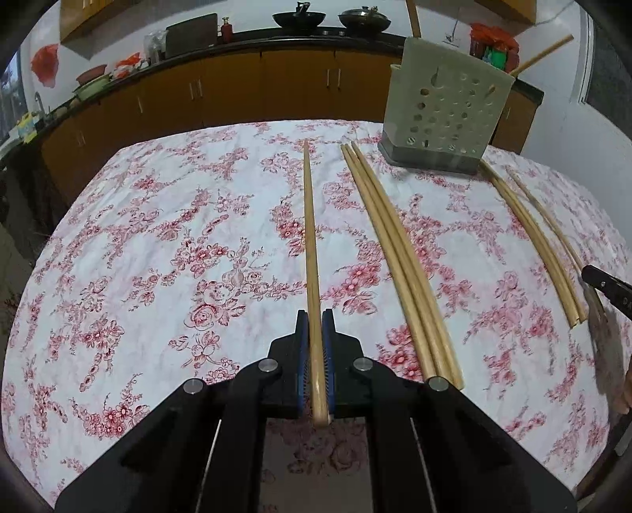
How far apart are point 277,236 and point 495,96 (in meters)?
0.273

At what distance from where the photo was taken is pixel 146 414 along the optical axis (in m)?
0.090

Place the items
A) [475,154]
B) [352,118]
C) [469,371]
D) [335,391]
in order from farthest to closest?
1. [352,118]
2. [475,154]
3. [469,371]
4. [335,391]

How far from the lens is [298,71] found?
1018 mm

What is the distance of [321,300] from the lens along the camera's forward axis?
0.143m

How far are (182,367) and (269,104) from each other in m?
1.402

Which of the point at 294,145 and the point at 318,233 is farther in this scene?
the point at 294,145

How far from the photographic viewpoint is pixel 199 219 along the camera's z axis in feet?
0.608

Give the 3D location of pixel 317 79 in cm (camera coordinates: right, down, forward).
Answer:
(1.4, -94.9, 105.9)

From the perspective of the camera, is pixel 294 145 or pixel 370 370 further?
pixel 294 145

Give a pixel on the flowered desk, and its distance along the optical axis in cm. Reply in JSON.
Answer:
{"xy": [158, 237], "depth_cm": 17.1}

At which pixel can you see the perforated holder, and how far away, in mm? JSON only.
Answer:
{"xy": [444, 115], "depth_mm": 194}

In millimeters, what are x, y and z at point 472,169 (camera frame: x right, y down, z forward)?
(201, -111, 251)

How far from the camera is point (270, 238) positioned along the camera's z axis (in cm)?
17.3

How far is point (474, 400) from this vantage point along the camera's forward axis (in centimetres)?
10.0

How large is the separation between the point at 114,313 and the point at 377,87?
57.52 inches

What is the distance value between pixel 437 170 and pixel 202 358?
0.293 m

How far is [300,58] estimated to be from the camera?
95.7cm

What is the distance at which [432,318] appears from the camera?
0.132m
